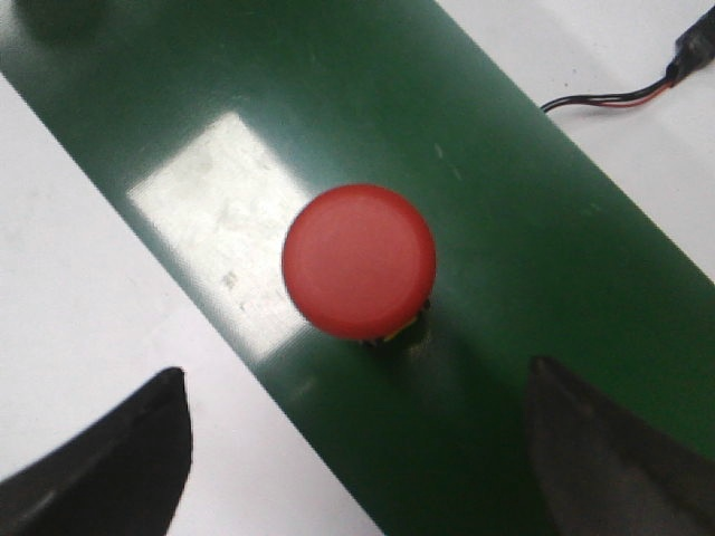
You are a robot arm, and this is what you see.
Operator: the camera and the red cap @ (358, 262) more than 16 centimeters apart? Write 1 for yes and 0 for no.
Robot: 0
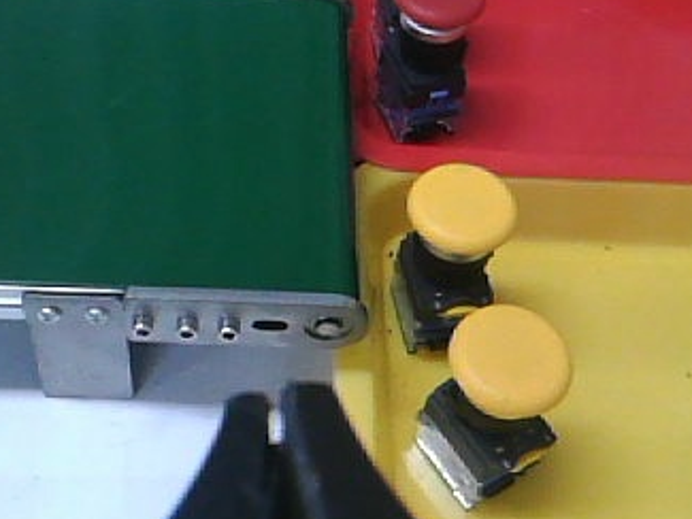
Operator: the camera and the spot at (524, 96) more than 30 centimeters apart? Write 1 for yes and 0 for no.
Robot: 1
